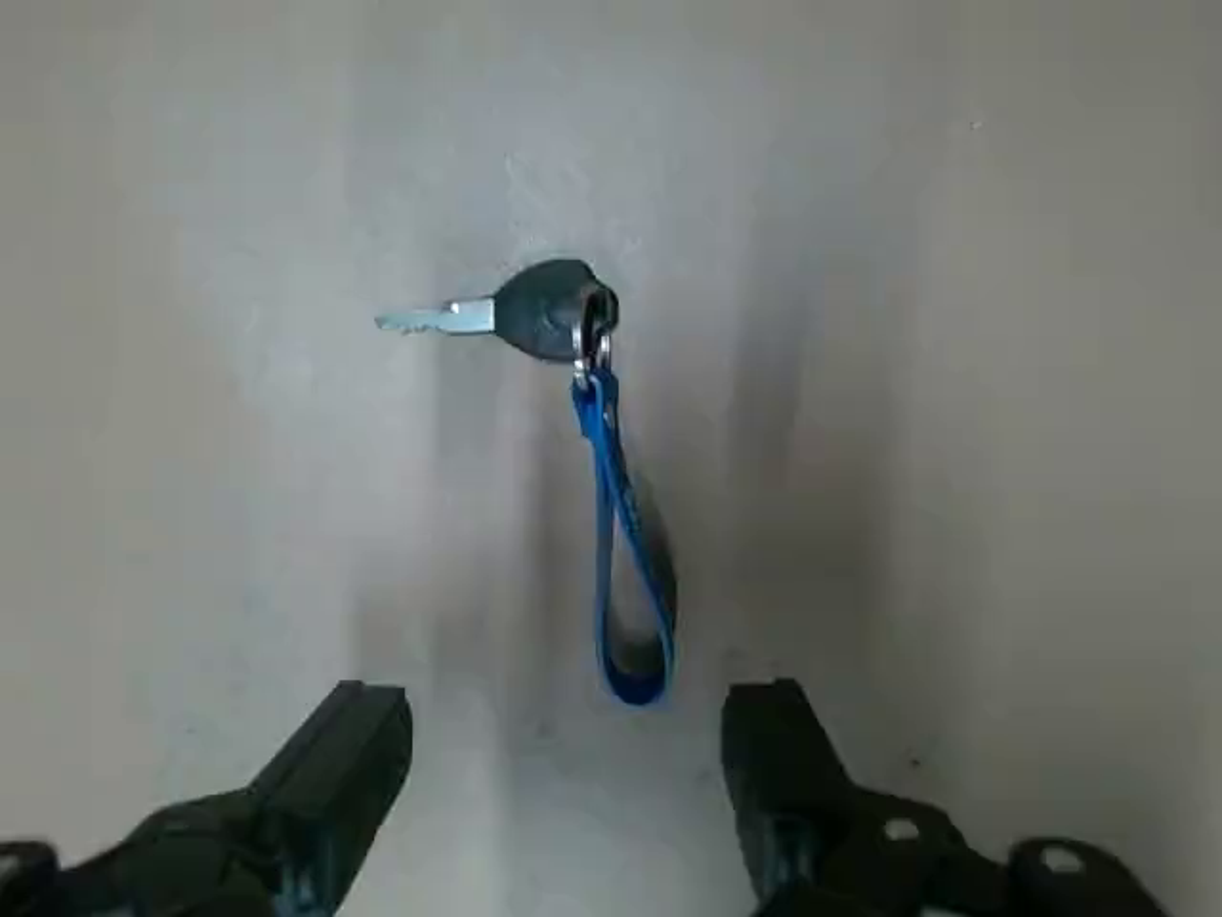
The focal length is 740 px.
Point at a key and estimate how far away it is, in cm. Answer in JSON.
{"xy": [545, 300], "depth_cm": 20.4}
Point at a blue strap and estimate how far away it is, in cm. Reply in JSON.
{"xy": [638, 682], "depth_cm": 22.3}
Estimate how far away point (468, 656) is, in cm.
22.3
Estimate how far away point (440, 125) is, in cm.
20.3
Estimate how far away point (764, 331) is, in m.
0.212
